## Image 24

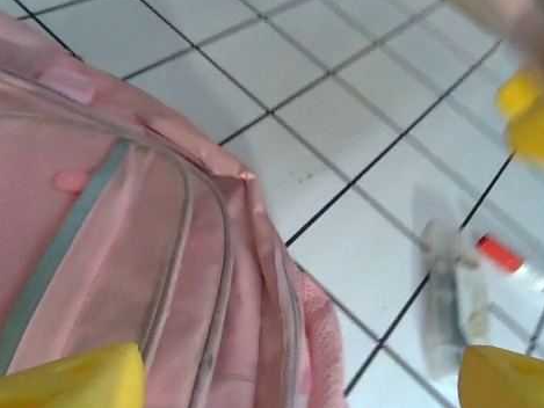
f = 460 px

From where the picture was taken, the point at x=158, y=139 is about 29.8 cm away.
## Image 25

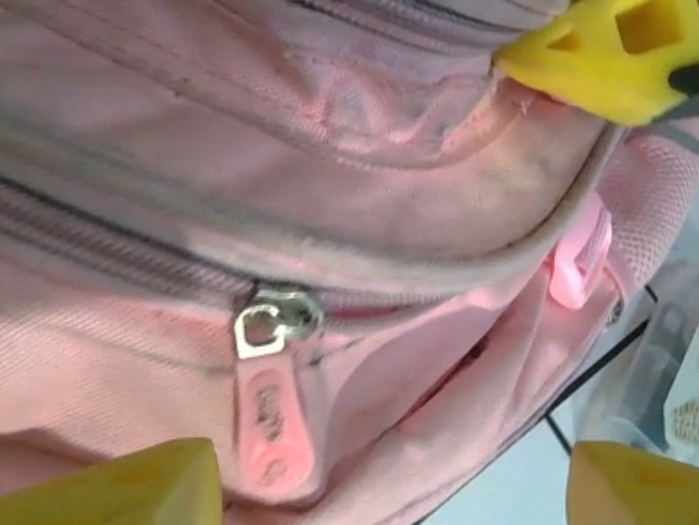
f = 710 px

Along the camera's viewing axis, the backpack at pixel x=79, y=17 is 11.5 cm out.
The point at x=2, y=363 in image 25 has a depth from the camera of 11.5 cm.
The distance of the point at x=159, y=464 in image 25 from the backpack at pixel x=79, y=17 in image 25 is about 7.4 cm.
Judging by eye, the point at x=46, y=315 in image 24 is 19.5 cm from the camera.
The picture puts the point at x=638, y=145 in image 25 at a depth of 26.9 cm.
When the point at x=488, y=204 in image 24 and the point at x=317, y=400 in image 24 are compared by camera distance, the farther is the point at x=488, y=204 in image 24.
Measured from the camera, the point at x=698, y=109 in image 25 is 13.9 cm away.
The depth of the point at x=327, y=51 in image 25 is 11.8 cm.
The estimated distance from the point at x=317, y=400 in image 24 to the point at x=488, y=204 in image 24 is 29.9 cm.
